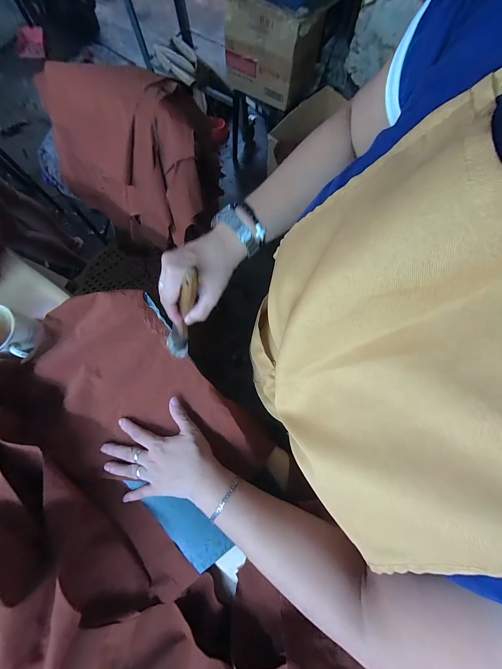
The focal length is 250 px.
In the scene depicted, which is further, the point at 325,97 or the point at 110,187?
the point at 325,97

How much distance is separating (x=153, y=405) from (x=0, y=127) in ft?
7.195

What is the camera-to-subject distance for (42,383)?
364 mm

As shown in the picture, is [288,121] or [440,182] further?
[288,121]

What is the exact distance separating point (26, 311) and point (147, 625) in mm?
531

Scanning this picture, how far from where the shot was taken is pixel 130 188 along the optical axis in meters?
0.668

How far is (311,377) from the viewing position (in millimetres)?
193

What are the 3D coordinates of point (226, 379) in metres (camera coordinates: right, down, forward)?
(-0.117, 0.221, 1.158)

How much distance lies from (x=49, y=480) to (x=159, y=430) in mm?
136

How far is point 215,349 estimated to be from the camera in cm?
120.8

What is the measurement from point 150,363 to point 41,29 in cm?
259.5

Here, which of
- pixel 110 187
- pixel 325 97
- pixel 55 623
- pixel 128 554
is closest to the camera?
pixel 55 623

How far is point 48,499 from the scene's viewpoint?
0.956 ft

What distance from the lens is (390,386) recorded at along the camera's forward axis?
0.145 m

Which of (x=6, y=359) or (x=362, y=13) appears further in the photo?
(x=362, y=13)

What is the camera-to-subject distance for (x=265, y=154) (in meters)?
1.492

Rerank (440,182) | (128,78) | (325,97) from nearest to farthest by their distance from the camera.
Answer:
(440,182) → (128,78) → (325,97)

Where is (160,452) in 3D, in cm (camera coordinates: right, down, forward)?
(-12.3, 16.3, 33.1)

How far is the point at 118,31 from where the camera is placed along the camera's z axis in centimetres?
183.9

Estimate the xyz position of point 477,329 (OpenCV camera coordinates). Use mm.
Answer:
(106, -2, 116)

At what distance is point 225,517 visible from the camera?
269 mm

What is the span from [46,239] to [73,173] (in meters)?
0.557

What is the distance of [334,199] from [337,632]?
0.351 metres
